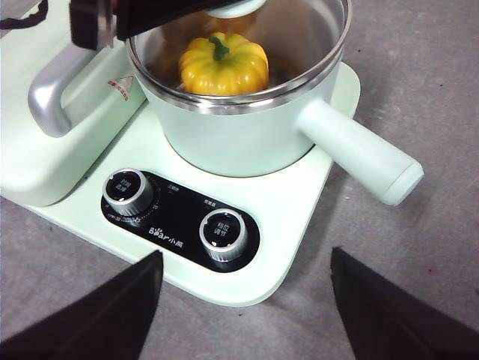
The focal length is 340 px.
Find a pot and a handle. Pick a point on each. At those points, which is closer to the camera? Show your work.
Pot: at (253, 134), depth ≈ 23.1 cm
Handle: at (385, 169), depth ≈ 20.0 cm
Depths: 20.0 < 23.1
Answer: handle
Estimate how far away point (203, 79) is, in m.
0.28
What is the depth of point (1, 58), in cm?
32.8
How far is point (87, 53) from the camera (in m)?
0.27
